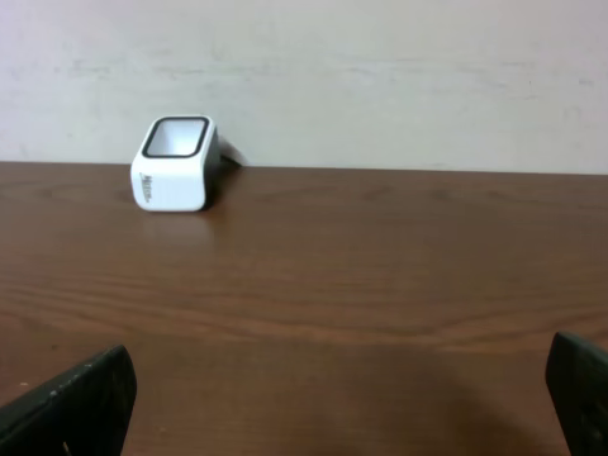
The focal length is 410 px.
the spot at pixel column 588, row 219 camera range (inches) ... 17.9
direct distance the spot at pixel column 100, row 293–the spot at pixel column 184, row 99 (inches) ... 12.5
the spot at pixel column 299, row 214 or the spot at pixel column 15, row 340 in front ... spot at pixel column 15, row 340
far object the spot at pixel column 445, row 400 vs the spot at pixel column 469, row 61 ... spot at pixel column 469, row 61
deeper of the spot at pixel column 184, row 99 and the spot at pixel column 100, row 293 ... spot at pixel column 184, row 99
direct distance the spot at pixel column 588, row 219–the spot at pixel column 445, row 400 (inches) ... 12.9
